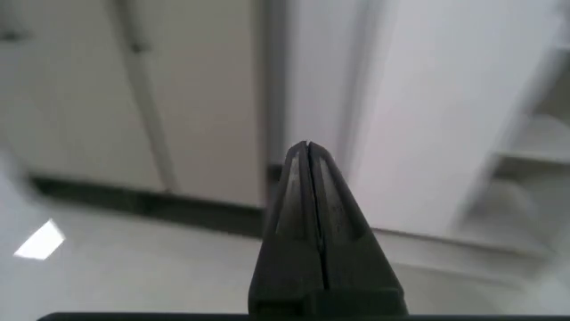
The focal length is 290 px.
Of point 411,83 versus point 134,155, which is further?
point 134,155

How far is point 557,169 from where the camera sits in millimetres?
552

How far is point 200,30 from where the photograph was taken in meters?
0.393

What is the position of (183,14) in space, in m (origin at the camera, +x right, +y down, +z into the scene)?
(-0.132, -0.198, 0.385)

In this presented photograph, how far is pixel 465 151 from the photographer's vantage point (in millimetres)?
429

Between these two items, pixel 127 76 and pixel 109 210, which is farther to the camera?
pixel 109 210

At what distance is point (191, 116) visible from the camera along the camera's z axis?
19.18 inches

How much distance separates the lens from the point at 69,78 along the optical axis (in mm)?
488

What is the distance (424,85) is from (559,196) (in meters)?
0.400

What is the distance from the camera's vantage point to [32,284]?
59.6 centimetres

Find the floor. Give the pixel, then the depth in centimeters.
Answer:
(40, 241), 67.0 centimeters

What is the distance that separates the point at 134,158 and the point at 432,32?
21.58 inches

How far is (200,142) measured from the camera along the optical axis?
0.519 meters

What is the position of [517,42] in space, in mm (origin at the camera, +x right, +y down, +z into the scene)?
(267, -139, 328)

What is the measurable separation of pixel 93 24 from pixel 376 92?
413mm

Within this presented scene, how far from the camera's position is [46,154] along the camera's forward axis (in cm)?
63.1

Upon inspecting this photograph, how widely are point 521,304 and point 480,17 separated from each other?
23.00 inches

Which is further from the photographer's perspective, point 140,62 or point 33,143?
point 33,143
